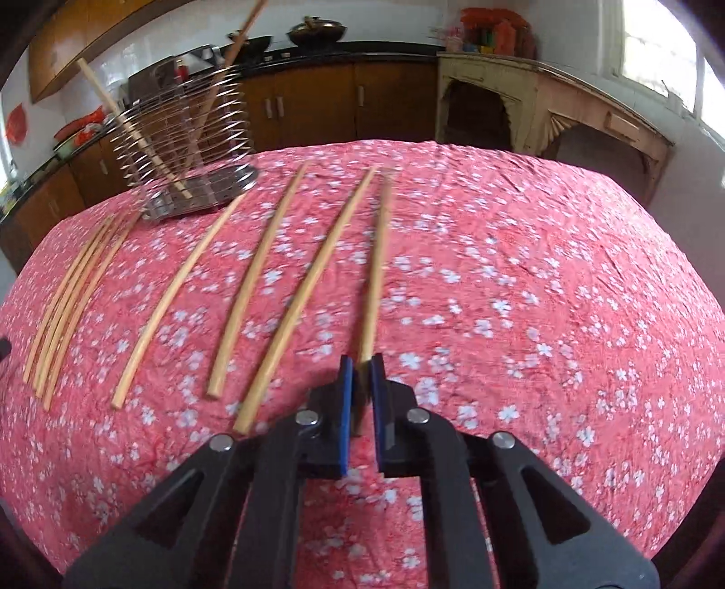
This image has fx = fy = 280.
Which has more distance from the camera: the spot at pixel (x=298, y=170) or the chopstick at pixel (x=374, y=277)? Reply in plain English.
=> The spot at pixel (x=298, y=170) is deeper.
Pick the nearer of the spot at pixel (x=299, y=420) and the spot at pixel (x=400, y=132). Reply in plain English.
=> Closer: the spot at pixel (x=299, y=420)
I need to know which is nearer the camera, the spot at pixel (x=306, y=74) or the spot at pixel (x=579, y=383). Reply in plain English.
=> The closer one is the spot at pixel (x=579, y=383).
